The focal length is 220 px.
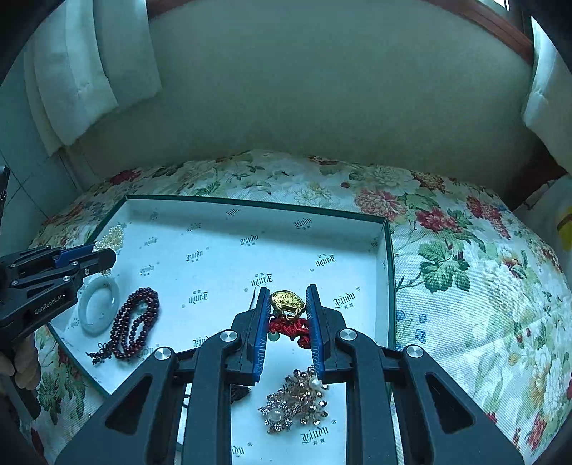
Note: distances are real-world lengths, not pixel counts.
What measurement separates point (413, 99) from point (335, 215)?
1.070 feet

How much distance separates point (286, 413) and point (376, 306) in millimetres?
109

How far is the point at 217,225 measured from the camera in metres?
0.235

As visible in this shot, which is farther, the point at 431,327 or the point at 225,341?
the point at 431,327

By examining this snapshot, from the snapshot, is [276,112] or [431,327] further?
[276,112]

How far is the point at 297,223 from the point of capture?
213 mm

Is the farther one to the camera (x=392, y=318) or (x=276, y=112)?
(x=276, y=112)

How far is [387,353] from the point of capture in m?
0.070

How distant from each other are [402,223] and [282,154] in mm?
222

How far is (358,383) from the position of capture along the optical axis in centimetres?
5.2

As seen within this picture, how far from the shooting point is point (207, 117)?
0.379 m

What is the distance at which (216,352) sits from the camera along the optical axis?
0.066 meters

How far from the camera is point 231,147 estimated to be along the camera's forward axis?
1.396 feet

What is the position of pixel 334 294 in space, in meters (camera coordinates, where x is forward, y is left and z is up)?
(0.177, -0.038, -0.046)

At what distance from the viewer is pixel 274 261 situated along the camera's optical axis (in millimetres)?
203

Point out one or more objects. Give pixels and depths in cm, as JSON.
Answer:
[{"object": "gold charm", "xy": [287, 302], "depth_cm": 11.8}]

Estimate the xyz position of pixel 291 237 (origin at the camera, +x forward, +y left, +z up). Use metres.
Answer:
(0.219, -0.003, 0.002)

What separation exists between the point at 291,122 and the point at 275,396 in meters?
0.422
